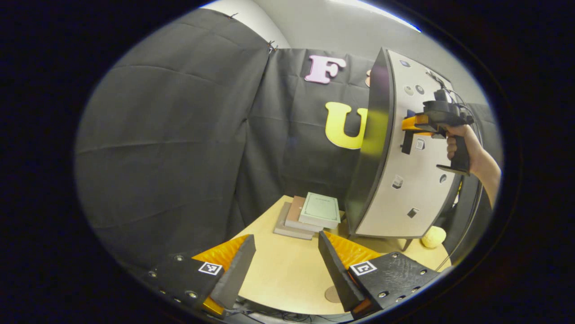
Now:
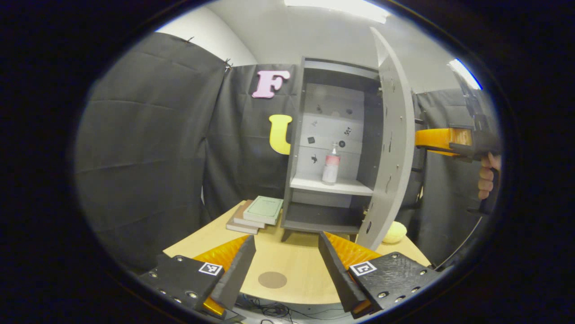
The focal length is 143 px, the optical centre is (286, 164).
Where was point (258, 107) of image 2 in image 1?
[311, 91]
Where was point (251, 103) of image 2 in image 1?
[304, 86]
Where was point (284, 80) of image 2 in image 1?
[339, 68]
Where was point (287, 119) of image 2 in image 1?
[346, 109]
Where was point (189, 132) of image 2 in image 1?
[229, 110]
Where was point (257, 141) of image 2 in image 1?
[310, 129]
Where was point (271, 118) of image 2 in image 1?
[328, 105]
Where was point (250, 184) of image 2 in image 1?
[296, 178]
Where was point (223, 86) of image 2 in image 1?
[268, 66]
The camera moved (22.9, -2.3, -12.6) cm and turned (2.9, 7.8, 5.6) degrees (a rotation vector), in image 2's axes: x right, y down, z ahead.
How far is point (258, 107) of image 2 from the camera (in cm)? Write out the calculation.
In image 1: (311, 91)
Lens distortion: too large to triangulate
Depth ≈ 104.4 cm
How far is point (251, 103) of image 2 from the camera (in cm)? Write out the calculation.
In image 1: (304, 86)
Lens distortion: too large to triangulate
Depth ≈ 105.0 cm
